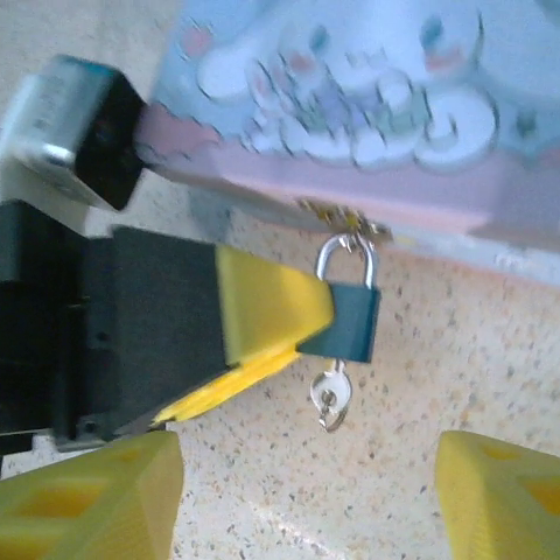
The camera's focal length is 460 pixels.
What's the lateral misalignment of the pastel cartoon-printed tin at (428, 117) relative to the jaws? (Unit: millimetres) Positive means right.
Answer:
29
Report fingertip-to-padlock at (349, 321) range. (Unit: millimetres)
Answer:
60
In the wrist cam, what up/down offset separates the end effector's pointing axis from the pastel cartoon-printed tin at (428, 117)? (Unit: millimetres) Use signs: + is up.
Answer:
60
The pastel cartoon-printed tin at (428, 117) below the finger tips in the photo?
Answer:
no
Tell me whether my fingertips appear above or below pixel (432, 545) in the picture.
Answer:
above
